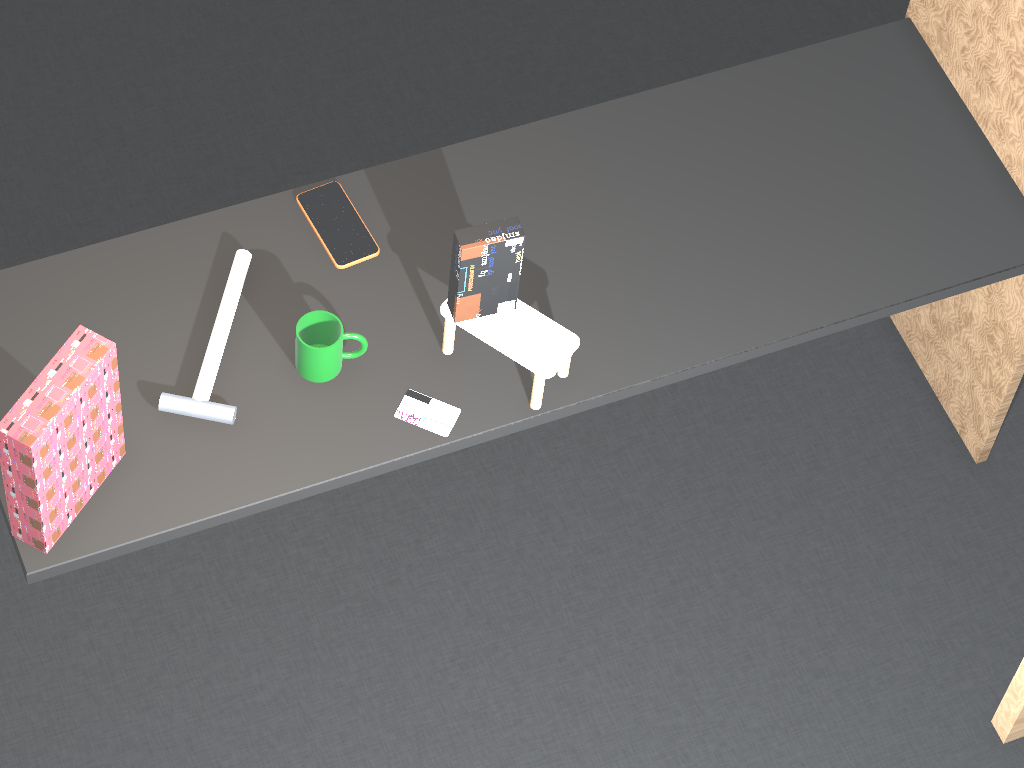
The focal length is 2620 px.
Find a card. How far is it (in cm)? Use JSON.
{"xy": [427, 413], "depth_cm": 385.9}
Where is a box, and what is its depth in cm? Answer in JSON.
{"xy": [485, 269], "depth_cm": 374.2}
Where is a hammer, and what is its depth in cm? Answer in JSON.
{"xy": [213, 355], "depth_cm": 385.7}
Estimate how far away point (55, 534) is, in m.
3.676
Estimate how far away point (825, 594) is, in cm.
444.8
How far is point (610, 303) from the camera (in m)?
3.995
